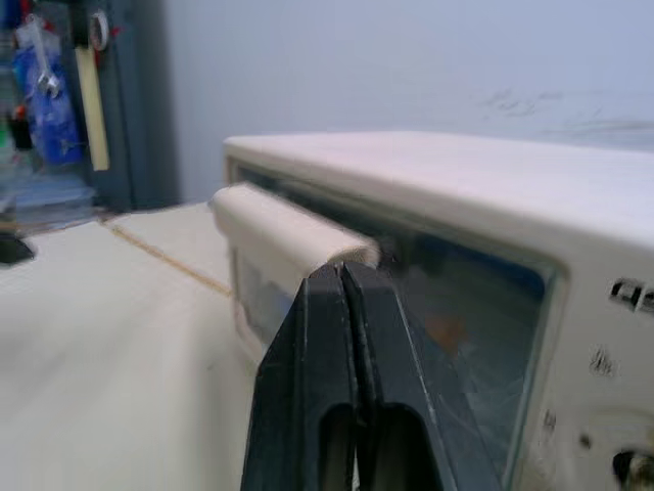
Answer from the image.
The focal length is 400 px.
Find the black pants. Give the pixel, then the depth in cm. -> I can't tell, because I don't see any black pants.
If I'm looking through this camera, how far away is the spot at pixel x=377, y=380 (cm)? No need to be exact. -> Around 6cm
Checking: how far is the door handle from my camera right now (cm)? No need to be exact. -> Around 16cm
